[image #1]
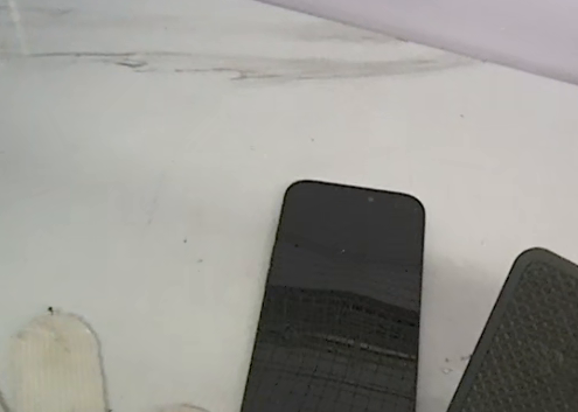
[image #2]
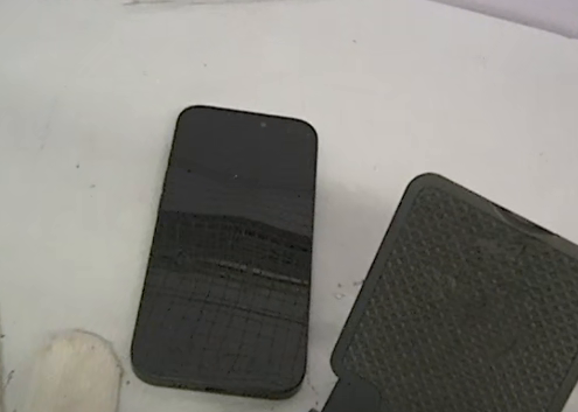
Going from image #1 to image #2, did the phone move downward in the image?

No

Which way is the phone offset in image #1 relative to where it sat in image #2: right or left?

Right

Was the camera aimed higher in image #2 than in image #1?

No

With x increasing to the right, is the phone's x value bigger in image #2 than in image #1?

No

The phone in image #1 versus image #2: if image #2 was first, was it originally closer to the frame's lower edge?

No

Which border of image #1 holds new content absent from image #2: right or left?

Left

